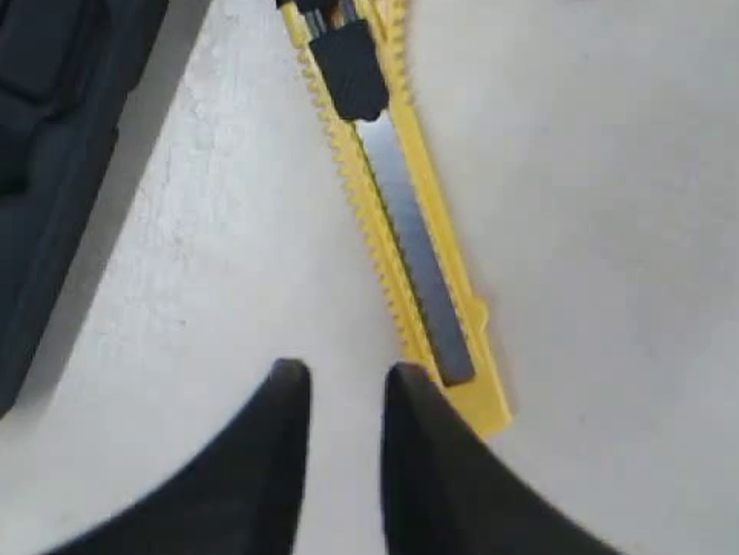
the point at (736, 338) camera range (centimeters) = 21.0
the point at (327, 2) camera range (centimeters) = 18.6
depth to the point at (213, 400) (centimeters) = 22.5
depth reading for the point at (94, 374) (centimeters) = 22.6
the point at (428, 25) distance from lens (centimeters) = 19.4
